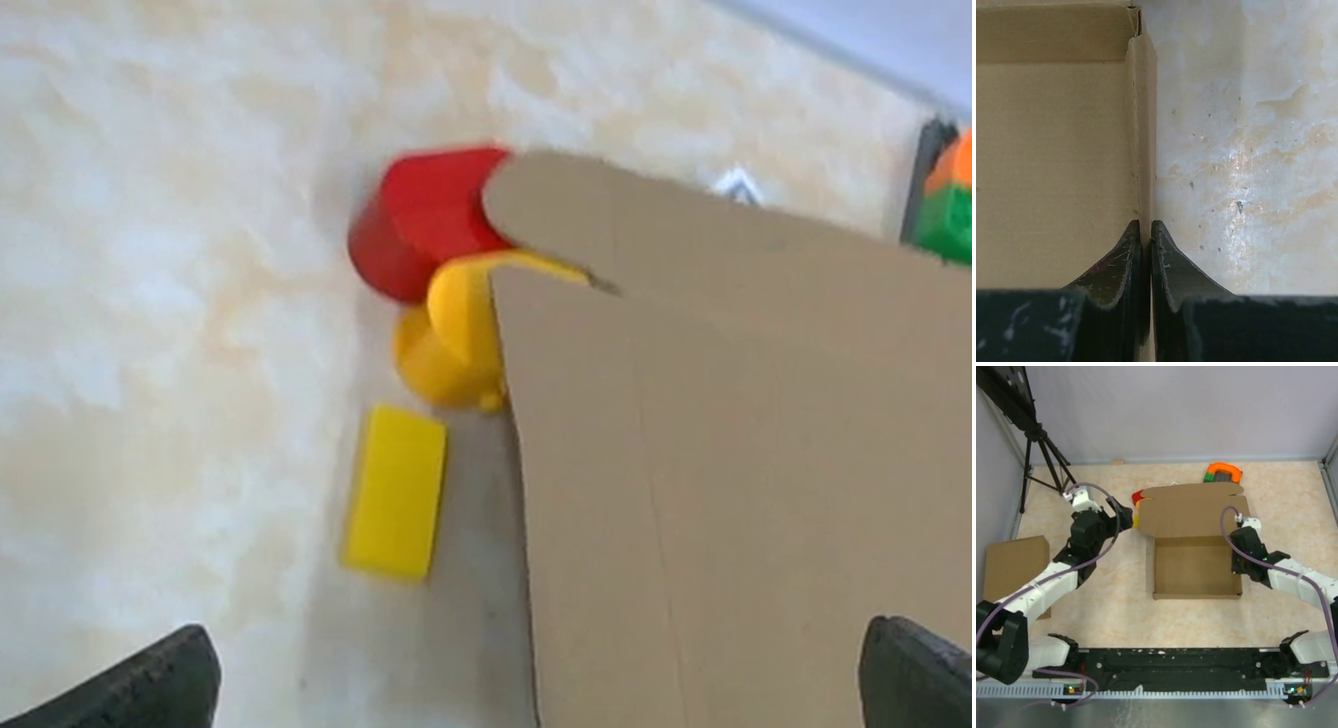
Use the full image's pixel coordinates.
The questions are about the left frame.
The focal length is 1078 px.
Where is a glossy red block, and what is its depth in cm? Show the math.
Location: (431, 209)
Edge pixels: (354, 225), (491, 225)
Apparent size = 491 - 354 = 137 px
Real size ~ 4.3 cm
Depth = focal length * real size / apparent size = 1078 * 4.3 / 137 = 33.8 cm
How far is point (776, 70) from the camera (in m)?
0.500
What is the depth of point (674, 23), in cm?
47.3
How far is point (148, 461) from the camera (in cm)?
30.0
